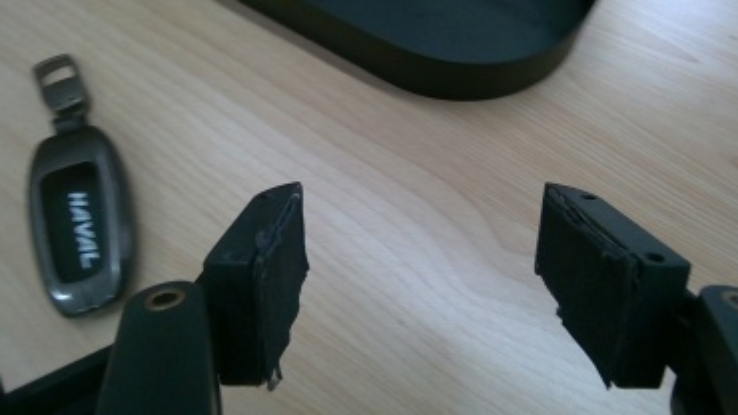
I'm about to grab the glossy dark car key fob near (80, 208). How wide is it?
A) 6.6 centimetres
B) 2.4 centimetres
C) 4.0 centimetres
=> C) 4.0 centimetres
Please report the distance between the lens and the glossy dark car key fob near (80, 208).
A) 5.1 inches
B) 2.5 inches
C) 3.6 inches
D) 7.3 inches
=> D) 7.3 inches
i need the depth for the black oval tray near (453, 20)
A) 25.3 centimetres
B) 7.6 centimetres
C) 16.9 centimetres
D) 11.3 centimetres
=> A) 25.3 centimetres
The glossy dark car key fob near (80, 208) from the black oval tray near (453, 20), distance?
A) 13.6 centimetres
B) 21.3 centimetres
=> B) 21.3 centimetres
